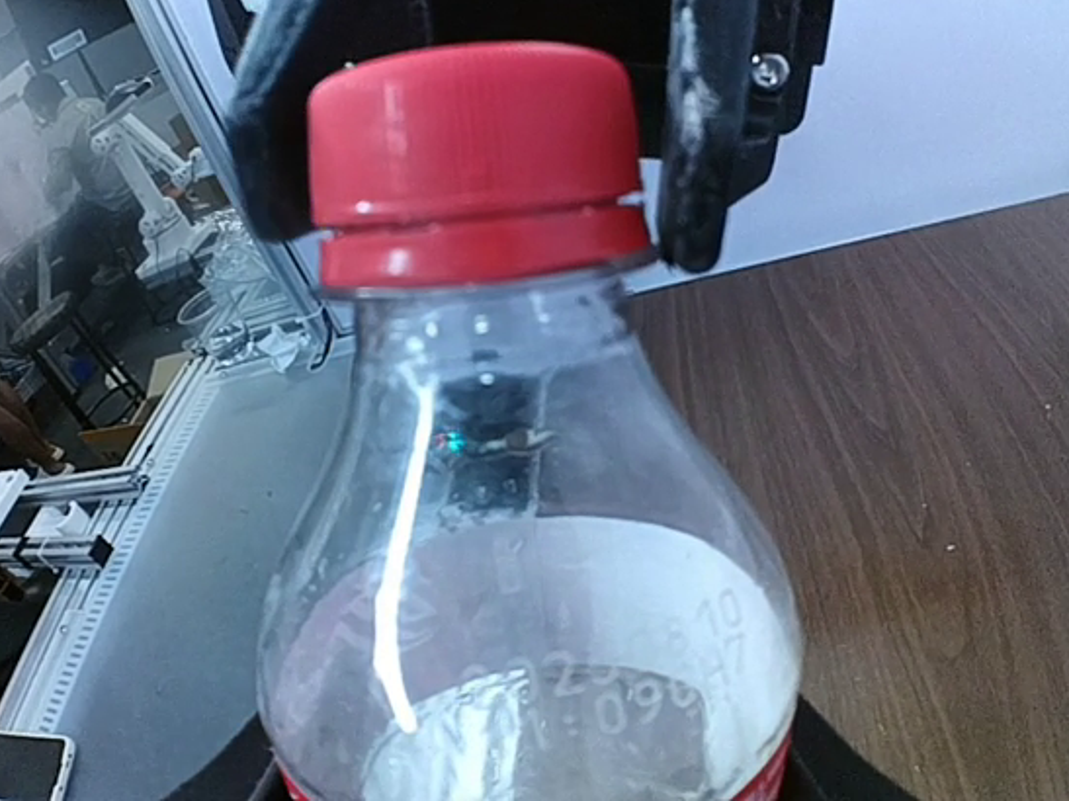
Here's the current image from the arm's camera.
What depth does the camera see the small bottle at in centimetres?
5.7
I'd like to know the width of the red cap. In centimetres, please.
2.1
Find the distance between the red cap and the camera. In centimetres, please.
5.5
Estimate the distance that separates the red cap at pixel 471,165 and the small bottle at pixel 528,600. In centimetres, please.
3.9
